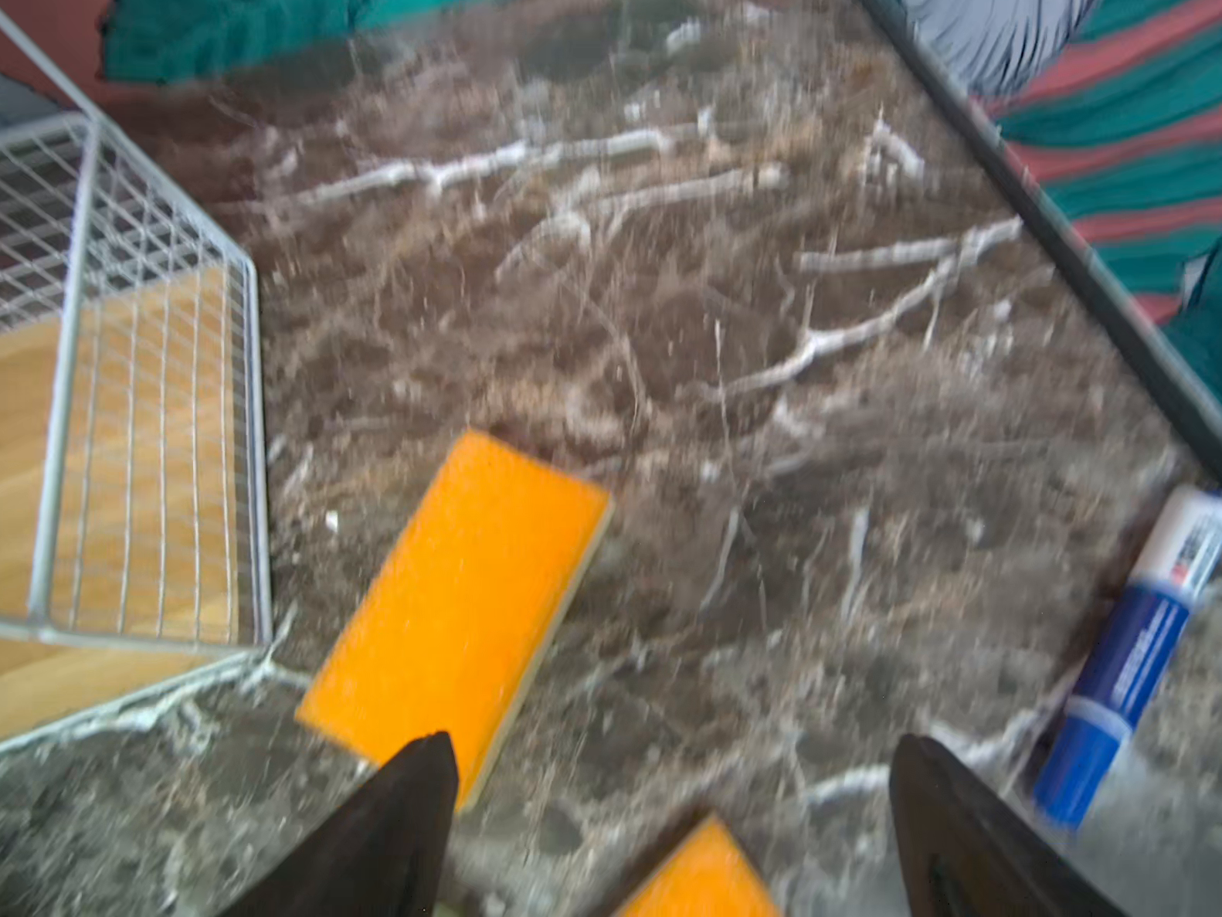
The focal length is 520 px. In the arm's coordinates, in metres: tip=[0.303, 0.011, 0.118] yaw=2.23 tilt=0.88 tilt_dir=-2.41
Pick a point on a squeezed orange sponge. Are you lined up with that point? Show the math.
Squeezed orange sponge: pixel (430, 667)
Going straight down, the gripper lands at: (687, 739)
Error right in the picture ≈ -0.091 m
Error up in the picture ≈ 0.023 m
Picture right, in the arm's axes = (cos(yaw), sin(yaw)) = (cos(2.23), sin(2.23)) = (-0.612, 0.790)
Picture up, in the arm's axes = (-sin(yaw), cos(yaw)) = (-0.790, -0.612)
Move = error right × picture right + error up × picture up = -0.091 × (-0.612, 0.790) + 0.023 × (-0.790, -0.612) = (0.038, -0.086) m
Goal = tip + move = (0.303, 0.011) + (0.038, -0.086) = (0.341, -0.075) m
Distance to move = √(0.038² + (-0.086)²) = 0.094 m
Lined up (within 0.02 m)? 0.094 ≥ 0.02, so no
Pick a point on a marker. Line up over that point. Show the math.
Marker: pixel (1177, 558)
Going straight down, the gripper lands at: (687, 739)
Error right in the picture ≈ 0.182 m
Error up in the picture ≈ 0.057 m
Picture right, in the arm's axes = (cos(yaw), sin(yaw)) = (cos(2.23), sin(2.23)) = (-0.612, 0.790)
Picture up, in the arm's axes = (-sin(yaw), cos(yaw)) = (-0.790, -0.612)
Move = error right × picture right + error up × picture up = 0.182 × (-0.612, 0.790) + 0.057 × (-0.790, -0.612) = (-0.156, 0.109) m
Goal = tip + move = (0.303, 0.011) + (-0.156, 0.109) = (0.147, 0.120) m
Distance to move = √((-0.156)² + 0.109²) = 0.190 m
Lined up already (within 0.02 m)? 0.190 ≥ 0.02, so no
